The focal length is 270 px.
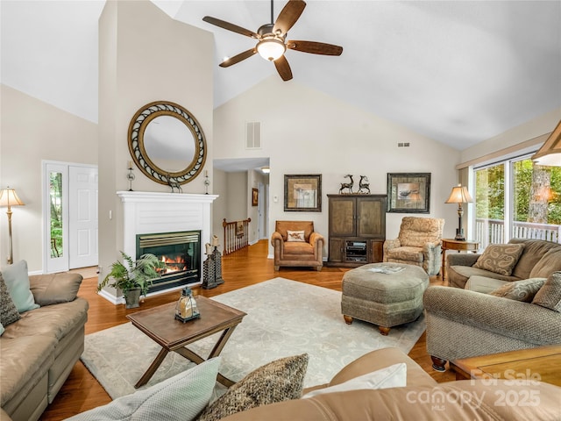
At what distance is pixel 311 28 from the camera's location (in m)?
3.85

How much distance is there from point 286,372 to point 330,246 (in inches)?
193

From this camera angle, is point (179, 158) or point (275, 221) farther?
point (275, 221)

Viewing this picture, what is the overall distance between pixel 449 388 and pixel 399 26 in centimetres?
363

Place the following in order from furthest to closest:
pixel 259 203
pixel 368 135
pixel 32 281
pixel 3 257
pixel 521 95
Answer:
pixel 259 203, pixel 368 135, pixel 3 257, pixel 521 95, pixel 32 281

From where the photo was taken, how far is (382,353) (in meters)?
1.20

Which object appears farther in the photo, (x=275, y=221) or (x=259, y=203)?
(x=259, y=203)

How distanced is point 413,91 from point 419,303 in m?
3.19

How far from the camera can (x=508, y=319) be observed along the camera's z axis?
1.64 metres

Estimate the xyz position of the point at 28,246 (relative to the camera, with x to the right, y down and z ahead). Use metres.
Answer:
(-4.21, 0.61, 4.52)

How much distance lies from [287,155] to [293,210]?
1.26 metres

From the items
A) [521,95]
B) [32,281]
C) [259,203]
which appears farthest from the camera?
[259,203]

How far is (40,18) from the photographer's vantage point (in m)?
3.42

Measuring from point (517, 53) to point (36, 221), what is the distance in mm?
6978

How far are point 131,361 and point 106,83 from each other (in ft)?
11.3

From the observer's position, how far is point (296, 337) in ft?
8.21

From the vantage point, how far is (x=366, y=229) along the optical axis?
5367 mm

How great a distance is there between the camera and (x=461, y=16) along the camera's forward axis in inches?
102

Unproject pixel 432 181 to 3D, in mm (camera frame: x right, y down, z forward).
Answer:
(3176, -595, 5645)

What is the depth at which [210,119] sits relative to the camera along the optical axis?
175 inches

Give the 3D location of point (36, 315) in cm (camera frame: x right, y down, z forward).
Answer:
(-159, 68, 176)

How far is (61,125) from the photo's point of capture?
15.9 ft

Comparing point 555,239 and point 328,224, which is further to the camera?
point 328,224
